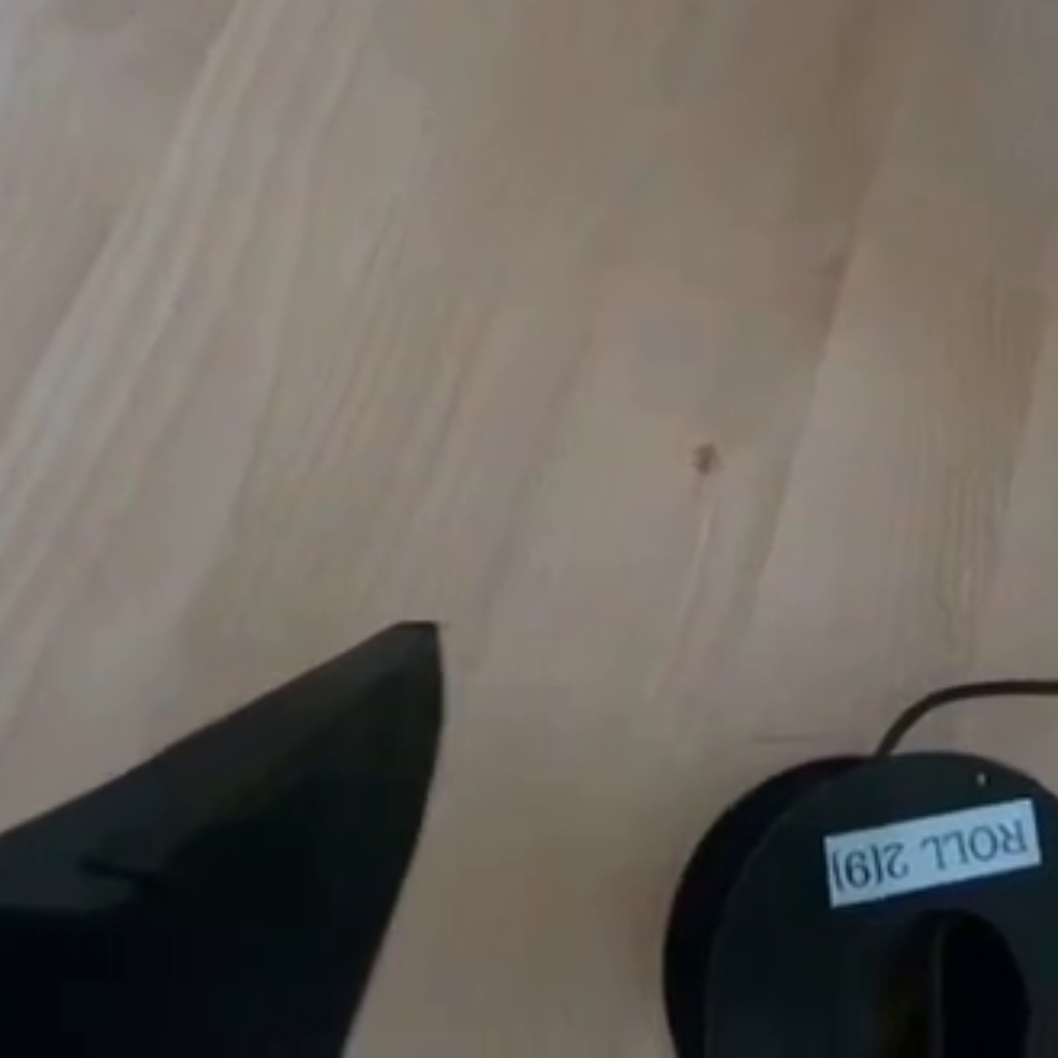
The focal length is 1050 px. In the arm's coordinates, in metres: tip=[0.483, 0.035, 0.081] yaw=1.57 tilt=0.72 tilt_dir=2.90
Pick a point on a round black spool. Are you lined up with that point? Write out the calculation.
Round black spool: pixel (988, 966)
Where the gripper would land, going straight down: (659, 743)
Gap right in the picture ≈ 0.043 m
Gap up in the picture ≈ -0.033 m
Picture right, in the arm's axes = (cos(yaw), sin(yaw)) = (cos(1.57), sin(1.57)) = (0.001, 1.000)
Picture up, in the arm's axes = (-sin(yaw), cos(yaw)) = (-1.000, 0.001)
Move = gap right · picture right + gap up · picture up = 0.043 · (0.001, 1.000) + (-0.033) · (-1.000, 0.001) = (0.033, 0.043) m
New position = tip + move = (0.483, 0.035) + (0.033, 0.043) = (0.516, 0.078) m
Length of the move = √(0.033² + 0.043²) = 0.054 m
Lined up (within 0.02 m)? 0.054 ≥ 0.02, so no
